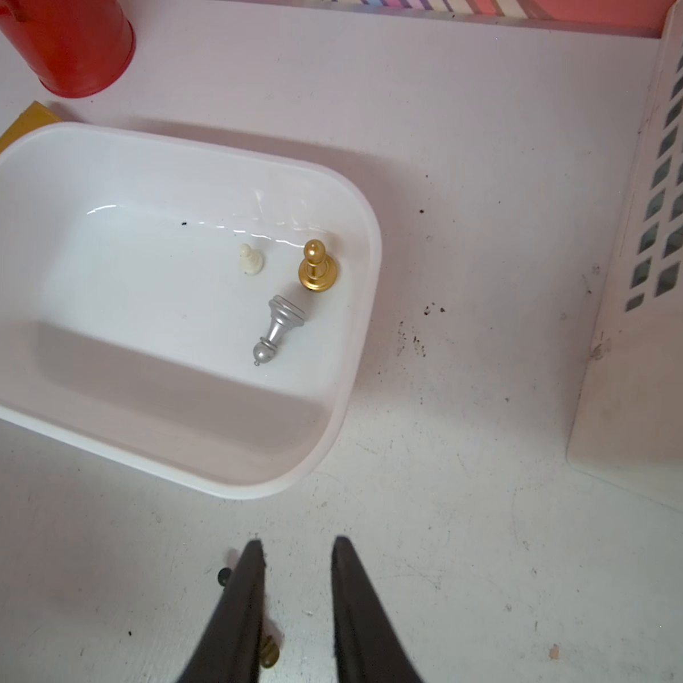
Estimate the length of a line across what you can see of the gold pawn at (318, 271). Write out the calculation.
Real span ≈ 2.9 cm
Endpoints: (314, 291), (324, 245)
Span in pixels = √((324 − 314)² + (291 − 245)²) = 47 px
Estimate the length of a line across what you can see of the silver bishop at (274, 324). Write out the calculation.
Real span ≈ 3.7 cm
Endpoints: (253, 349), (293, 304)
Span in pixels = √((293 − 253)² + (349 − 304)²) = 60 px
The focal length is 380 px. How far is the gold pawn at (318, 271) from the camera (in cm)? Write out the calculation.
Distance from the camera = focal length × real span ÷ span in pixels = 380 × 2.9 ÷ 47 = 23.4 cm
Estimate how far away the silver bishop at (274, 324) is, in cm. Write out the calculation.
Distance from the camera = focal length × real span ÷ span in pixels = 380 × 3.7 ÷ 60 = 23.4 cm
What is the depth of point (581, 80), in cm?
27.6
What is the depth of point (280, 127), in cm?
30.0
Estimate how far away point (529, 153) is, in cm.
26.7
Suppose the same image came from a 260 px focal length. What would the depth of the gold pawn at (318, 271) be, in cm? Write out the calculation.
Distance from the camera = focal length × real span ÷ span in pixels = 260 × 2.9 ÷ 47 = 16.0 cm
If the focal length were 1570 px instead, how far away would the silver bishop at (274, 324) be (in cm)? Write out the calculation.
Distance from the camera = focal length × real span ÷ span in pixels = 1570 × 3.7 ÷ 60 = 96.8 cm
